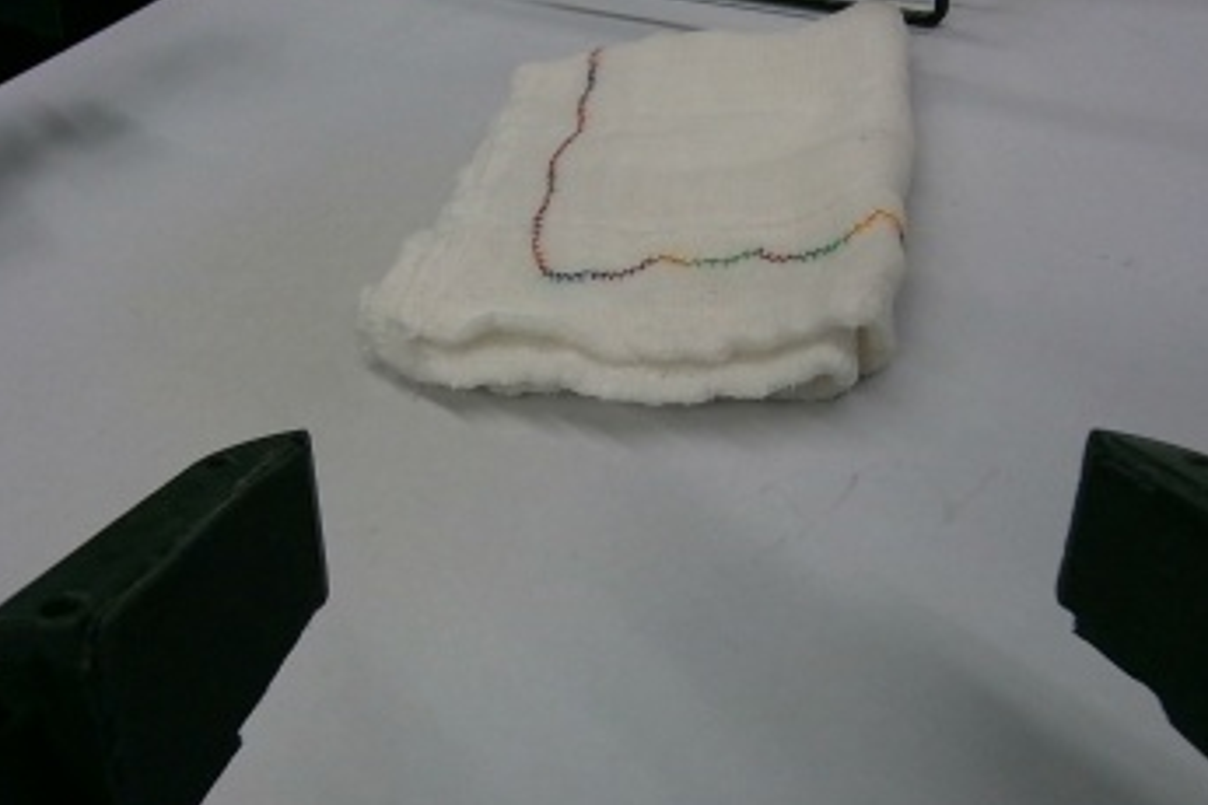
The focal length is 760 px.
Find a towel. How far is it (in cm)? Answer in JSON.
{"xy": [653, 260], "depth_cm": 18.4}
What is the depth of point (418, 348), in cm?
19.5
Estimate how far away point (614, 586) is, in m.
0.150
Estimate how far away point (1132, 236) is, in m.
0.169
